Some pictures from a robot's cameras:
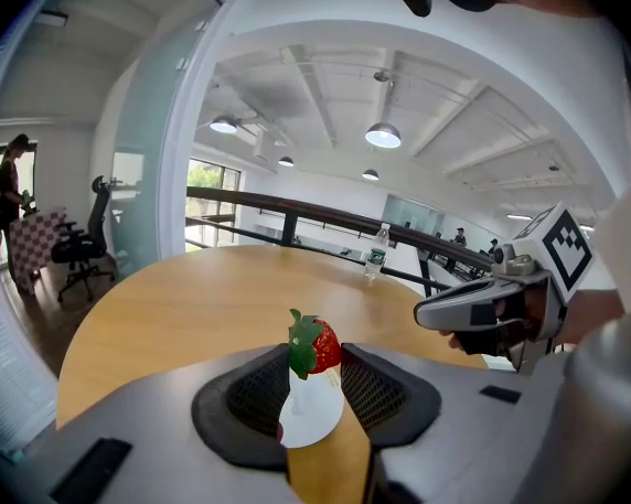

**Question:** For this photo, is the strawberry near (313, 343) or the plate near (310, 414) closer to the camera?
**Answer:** The strawberry, it seems.

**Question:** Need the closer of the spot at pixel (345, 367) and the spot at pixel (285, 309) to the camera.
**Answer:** The spot at pixel (345, 367), I think.

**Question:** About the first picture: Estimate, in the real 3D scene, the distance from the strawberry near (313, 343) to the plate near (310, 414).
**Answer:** 0.159 meters or so.

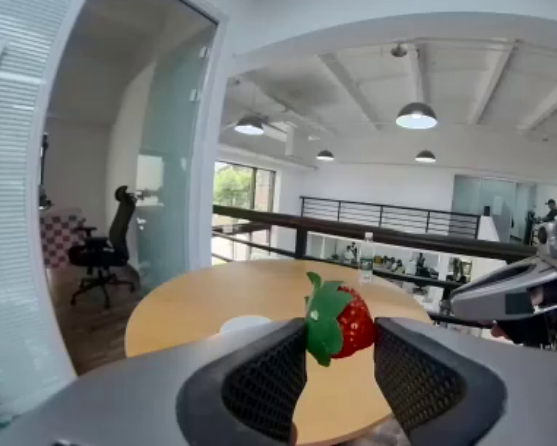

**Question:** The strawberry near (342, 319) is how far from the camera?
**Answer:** It's 0.100 meters away.

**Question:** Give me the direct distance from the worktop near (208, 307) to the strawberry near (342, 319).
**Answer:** Roughly 0.703 meters.

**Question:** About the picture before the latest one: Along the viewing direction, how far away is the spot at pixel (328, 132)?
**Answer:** 4.440 meters or so.

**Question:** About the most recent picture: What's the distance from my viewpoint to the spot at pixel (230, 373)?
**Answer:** I'd estimate 0.067 meters.

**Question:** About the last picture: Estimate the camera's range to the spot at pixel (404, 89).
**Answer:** I'd say 3.531 meters.

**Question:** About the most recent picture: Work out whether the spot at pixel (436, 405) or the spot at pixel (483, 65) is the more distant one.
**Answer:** the spot at pixel (483, 65)

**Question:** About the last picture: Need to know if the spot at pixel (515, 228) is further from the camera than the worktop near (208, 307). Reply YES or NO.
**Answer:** YES

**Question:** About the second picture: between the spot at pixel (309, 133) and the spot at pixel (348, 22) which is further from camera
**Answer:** The spot at pixel (309, 133) is the more distant one.

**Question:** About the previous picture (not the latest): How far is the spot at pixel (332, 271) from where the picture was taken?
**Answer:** It's about 0.645 meters away.

